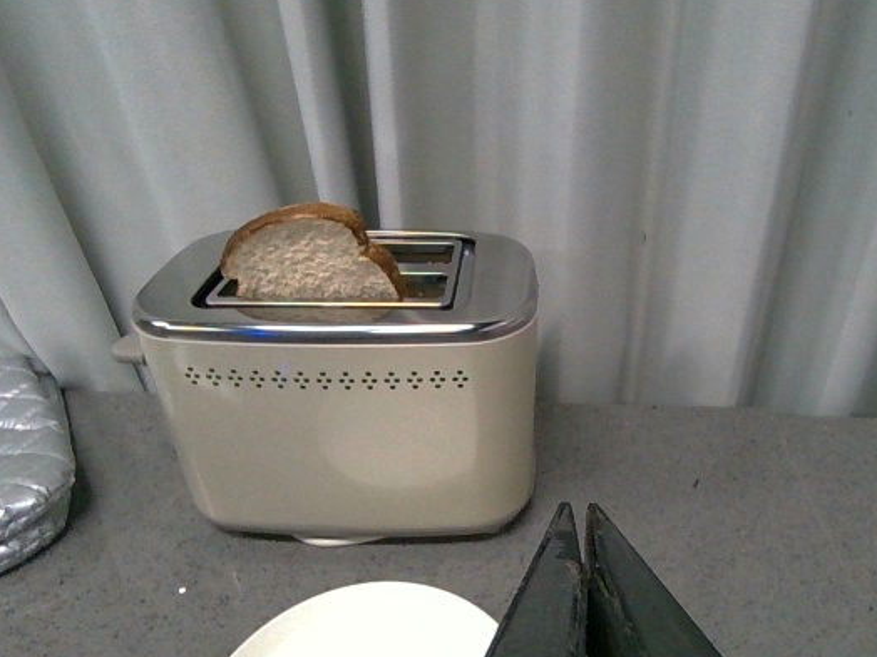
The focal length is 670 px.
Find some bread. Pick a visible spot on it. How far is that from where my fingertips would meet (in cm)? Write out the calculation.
Where the fingertips would meet: at (558, 522), depth: about 10.0 cm
Bread: at (307, 251), depth: about 39.1 cm
Ahead = object depth - fingertip depth = 39.1 - 10.0 = 29.1 cm
Right of the fingertips: about -12.5 cm
Down from the fingertips: about -9.4 cm
Straight-line distance = sqrt(ahead^2 + right^2 + down^2) = sqrt(29.1^2 + (-12.5)^2 + (-9.4)^2) = 33.0 cm
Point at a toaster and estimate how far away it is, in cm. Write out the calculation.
Position in the image: (335, 422)
Edges: (156, 386), (534, 386)
Size in the image = 534 - 156 = 378 px
True size: about 23.7 cm
Depth = focal length * true size / size in the image = 670 * 23.7 / 378 = 42.0 cm
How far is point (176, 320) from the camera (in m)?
0.386
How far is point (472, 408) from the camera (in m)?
0.415
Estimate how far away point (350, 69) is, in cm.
52.3
